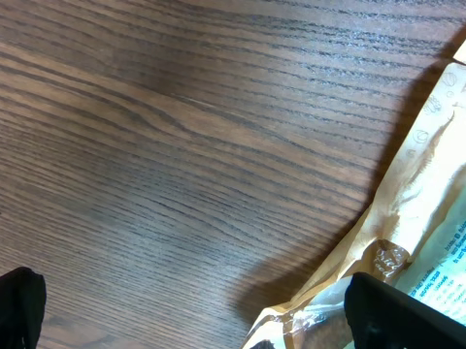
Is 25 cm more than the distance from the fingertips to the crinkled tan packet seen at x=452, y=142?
Yes
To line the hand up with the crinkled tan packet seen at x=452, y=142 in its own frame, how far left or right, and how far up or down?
11.5 cm right; 2.5 cm up
